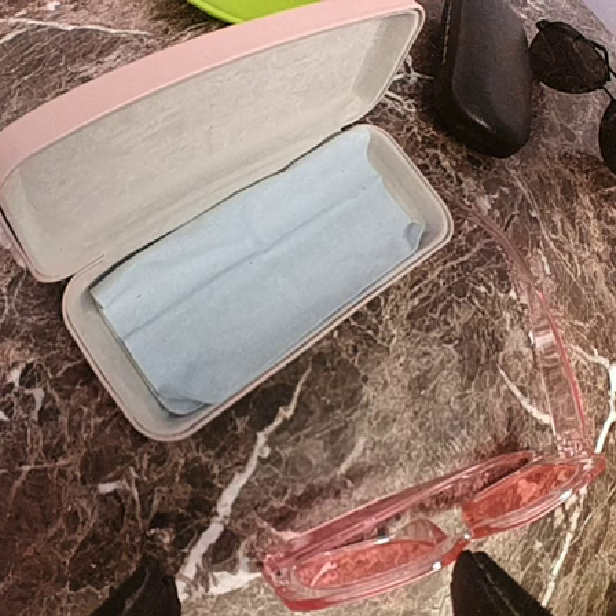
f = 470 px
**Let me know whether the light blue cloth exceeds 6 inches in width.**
nope

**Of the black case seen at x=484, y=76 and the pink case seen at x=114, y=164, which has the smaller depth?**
the pink case

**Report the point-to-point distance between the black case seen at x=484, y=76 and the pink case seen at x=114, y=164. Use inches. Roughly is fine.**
8 inches

